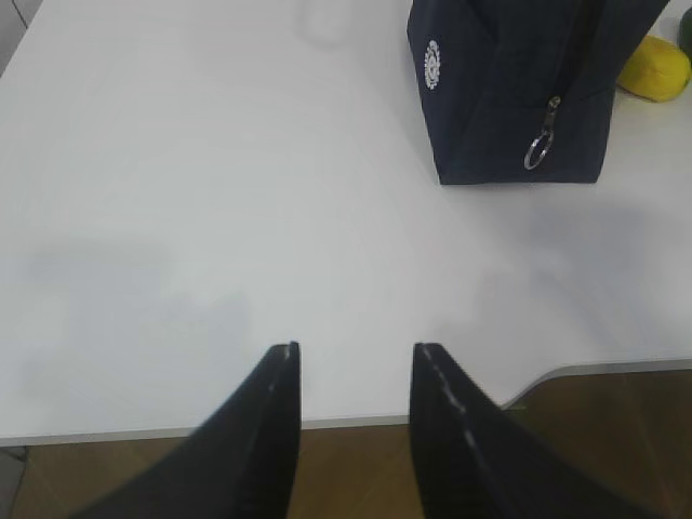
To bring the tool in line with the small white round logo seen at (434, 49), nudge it right.
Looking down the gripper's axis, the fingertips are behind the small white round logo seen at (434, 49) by 30.6 centimeters.
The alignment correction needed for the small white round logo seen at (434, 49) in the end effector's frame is 5.8 centimeters right and 6.4 centimeters up.
